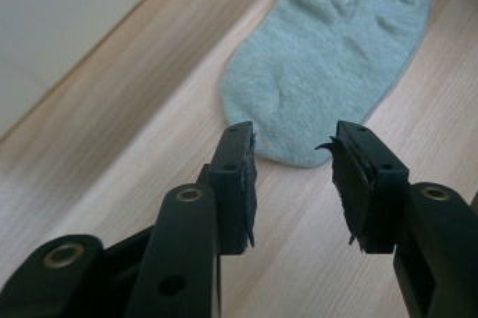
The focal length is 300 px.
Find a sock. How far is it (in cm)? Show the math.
Location: (331, 61)
Edge pixels: (271, 10), (380, 100)
Apparent size = √((380 - 271)² + (100 - 10)²) = 141 px
True size ≈ 8.1 cm
Distance = focal length · true size / apparent size = 300 · 8.1 / 141 = 17.2 cm
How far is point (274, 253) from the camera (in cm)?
15.2
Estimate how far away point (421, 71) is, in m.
0.189
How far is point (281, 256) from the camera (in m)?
0.153
